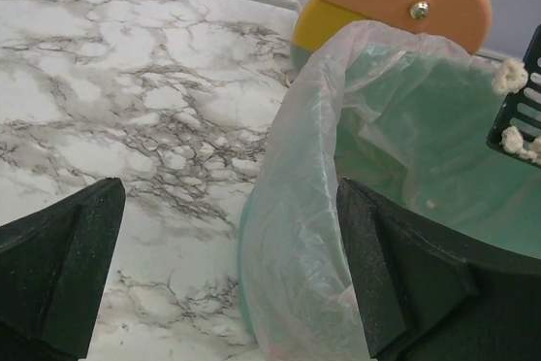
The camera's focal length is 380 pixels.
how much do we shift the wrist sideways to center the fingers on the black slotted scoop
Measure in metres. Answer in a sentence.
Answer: My estimate is 0.206m to the right.
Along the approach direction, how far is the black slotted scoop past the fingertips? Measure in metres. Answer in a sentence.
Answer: It's 0.106m.
